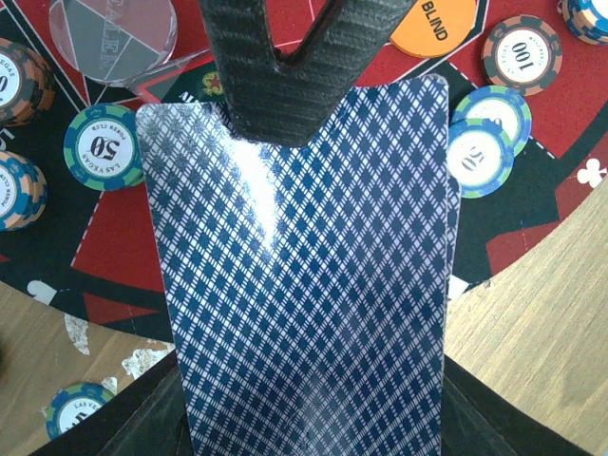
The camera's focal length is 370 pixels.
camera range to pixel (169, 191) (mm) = 68
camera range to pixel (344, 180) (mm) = 70
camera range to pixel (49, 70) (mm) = 187
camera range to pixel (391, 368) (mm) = 76
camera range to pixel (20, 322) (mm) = 195
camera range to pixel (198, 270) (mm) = 72
